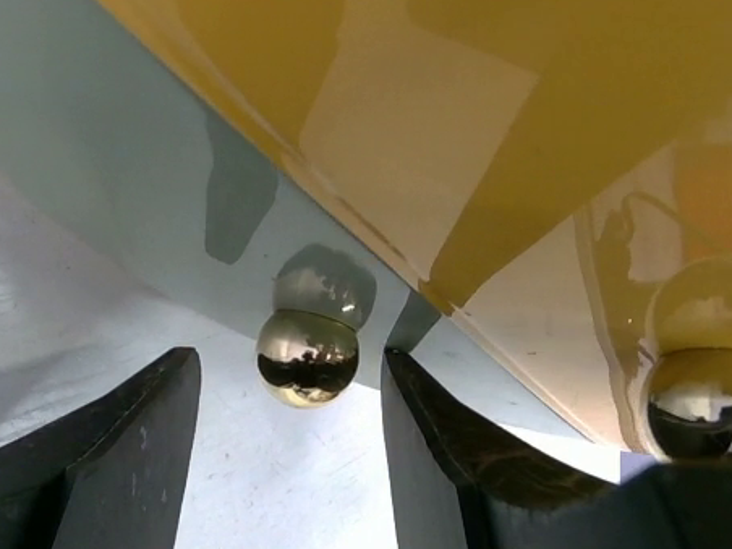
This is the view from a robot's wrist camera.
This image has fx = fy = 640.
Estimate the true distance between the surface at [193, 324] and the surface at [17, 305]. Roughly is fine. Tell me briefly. 54 mm
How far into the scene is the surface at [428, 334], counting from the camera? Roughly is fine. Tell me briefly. Close to 128 mm.
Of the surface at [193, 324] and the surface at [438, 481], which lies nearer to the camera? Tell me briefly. Closer: the surface at [438, 481]
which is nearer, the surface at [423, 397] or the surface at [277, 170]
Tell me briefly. The surface at [277, 170] is nearer the lens.
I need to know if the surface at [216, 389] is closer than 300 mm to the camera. Yes
